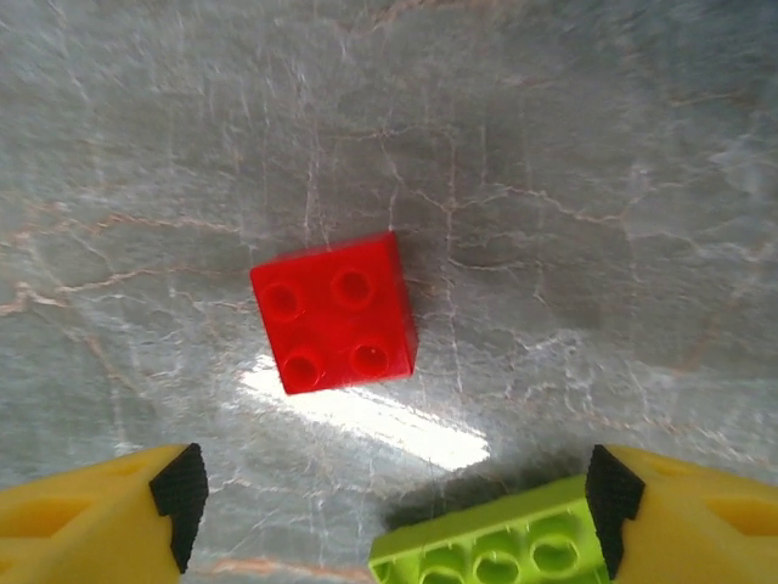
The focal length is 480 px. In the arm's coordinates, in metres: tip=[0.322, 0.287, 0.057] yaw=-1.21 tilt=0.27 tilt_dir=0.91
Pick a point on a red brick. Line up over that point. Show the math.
Red brick: at (334, 310)
Where the gripper would land: (414, 387)
Gap right in the picture ≈ -0.016 m
Gap up in the picture ≈ 0.026 m
Picture right, in the arm's axes = (cos(yaw), sin(yaw)) = (cos(-1.21), sin(-1.21)) = (0.353, -0.936)
Picture up, in the arm's axes = (-sin(yaw), cos(yaw)) = (0.936, 0.353)
Move = gap right * picture right + gap up * picture up = -0.016 * (0.353, -0.936) + 0.026 * (0.936, 0.353) = (0.019, 0.024) m
Target = tip + move = (0.322, 0.287) + (0.019, 0.024) = (0.341, 0.311) m
Length of the move = sqrt(0.019^2 + 0.024^2) = 0.031 m
Lined up already (within 0.02 m)? 0.031 >= 0.02, so no
